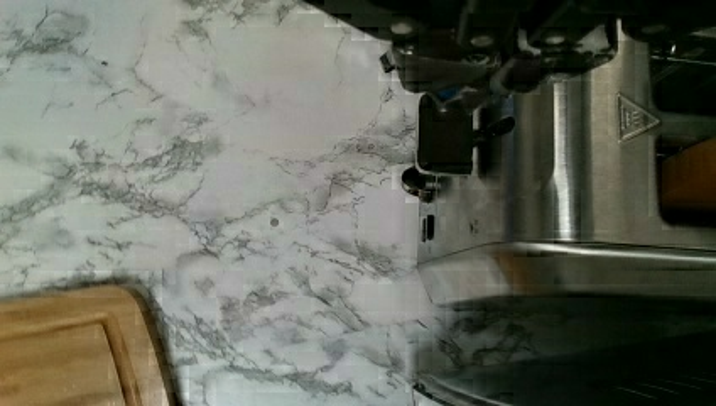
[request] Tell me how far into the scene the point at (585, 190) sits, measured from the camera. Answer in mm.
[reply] Depth: 214 mm.
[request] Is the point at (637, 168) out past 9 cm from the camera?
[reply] yes
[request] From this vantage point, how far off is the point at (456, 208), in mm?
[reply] Depth: 277 mm.
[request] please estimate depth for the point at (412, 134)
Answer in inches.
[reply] Maybe 16.0 in.
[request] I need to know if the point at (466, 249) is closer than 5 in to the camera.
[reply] no
